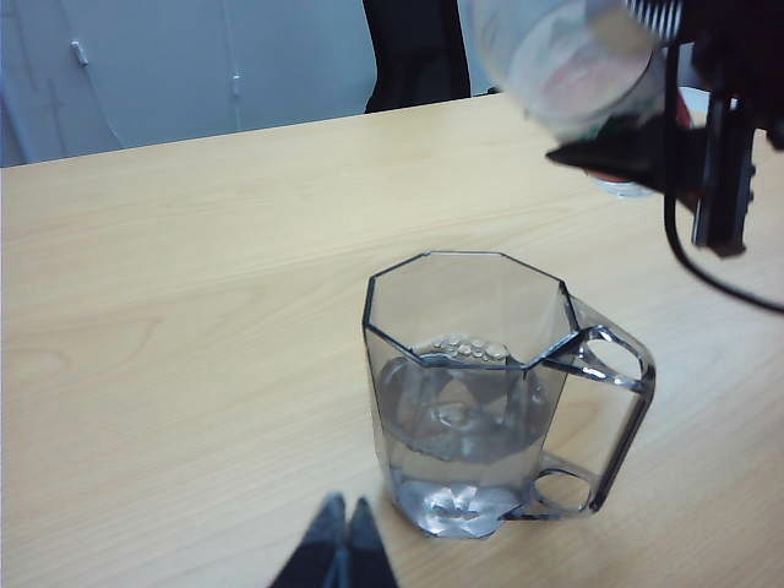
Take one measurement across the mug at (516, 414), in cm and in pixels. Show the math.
Real size ≈ 11.3 cm
Edges: (498, 252), (528, 519)
Apparent size = √((528 - 498)² + (519 - 252)²) = 269 px
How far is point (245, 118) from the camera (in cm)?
185.9
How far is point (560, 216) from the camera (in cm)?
50.9
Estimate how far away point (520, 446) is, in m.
0.21
